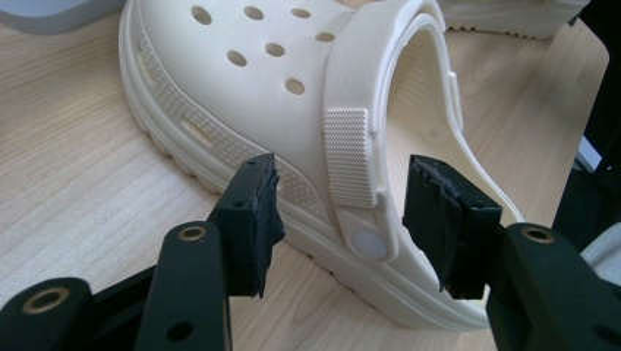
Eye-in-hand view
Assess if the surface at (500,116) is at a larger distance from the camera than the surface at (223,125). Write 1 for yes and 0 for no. 1
